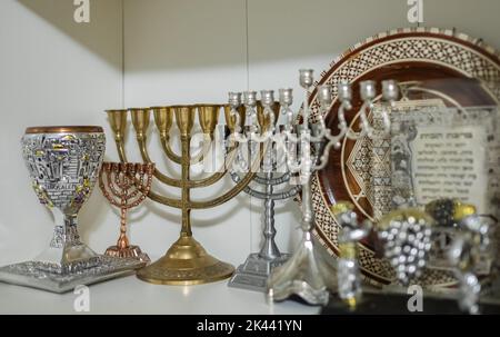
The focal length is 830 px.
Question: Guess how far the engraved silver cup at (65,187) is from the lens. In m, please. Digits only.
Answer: 0.884

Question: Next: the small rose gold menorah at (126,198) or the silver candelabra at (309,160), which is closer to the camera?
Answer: silver candelabra

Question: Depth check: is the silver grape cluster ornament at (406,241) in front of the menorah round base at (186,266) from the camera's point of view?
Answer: Yes.

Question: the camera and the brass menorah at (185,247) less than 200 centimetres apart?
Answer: Yes.

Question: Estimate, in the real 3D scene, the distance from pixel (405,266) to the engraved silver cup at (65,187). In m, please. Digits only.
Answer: 0.370

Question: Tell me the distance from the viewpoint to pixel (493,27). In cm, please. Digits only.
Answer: 82.1

